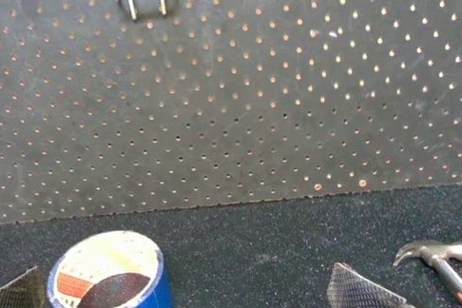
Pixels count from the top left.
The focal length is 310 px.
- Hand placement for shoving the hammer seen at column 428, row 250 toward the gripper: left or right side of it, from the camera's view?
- Right
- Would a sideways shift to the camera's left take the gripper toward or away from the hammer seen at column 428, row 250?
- Away from
